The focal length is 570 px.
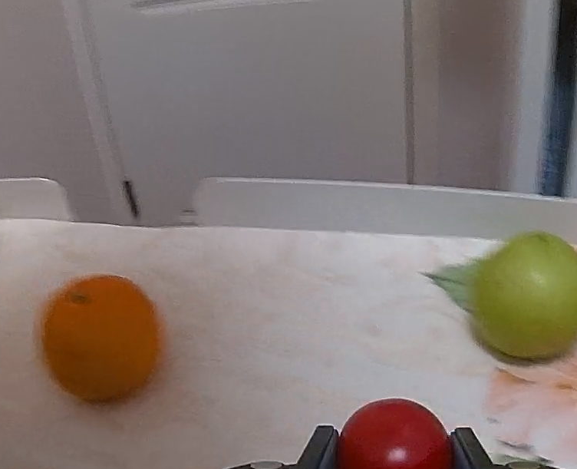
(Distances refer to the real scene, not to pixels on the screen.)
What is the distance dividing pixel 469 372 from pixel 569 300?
5.2 centimetres

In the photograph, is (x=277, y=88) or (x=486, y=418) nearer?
(x=486, y=418)

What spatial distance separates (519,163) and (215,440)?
24.5 cm

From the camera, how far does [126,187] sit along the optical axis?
153.3 cm

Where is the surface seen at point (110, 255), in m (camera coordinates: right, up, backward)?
(-0.109, -0.011, -0.338)

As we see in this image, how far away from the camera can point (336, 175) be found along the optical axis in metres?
1.30

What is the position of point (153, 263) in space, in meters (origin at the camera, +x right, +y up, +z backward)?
(-0.078, -0.015, -0.324)

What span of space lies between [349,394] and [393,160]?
105.4 centimetres

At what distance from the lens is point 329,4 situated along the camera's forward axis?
3.575 feet

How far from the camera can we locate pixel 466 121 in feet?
3.70

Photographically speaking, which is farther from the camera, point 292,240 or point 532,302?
point 292,240

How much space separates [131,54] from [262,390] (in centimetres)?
123.6

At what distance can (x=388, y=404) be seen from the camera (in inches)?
5.15

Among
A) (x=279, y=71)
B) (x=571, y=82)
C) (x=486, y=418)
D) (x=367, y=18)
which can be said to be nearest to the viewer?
(x=486, y=418)

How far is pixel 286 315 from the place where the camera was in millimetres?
272

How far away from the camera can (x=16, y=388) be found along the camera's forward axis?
0.26m

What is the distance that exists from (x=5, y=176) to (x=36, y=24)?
356 mm

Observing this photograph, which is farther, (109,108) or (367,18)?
(109,108)

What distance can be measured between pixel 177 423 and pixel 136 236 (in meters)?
0.16

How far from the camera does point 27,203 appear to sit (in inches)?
15.11

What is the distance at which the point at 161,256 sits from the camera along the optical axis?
32.9 centimetres

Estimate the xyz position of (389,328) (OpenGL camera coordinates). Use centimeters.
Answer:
(4.6, -4.2, -25.5)

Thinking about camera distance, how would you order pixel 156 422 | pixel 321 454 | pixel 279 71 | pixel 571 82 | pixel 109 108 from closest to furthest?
1. pixel 321 454
2. pixel 156 422
3. pixel 571 82
4. pixel 279 71
5. pixel 109 108
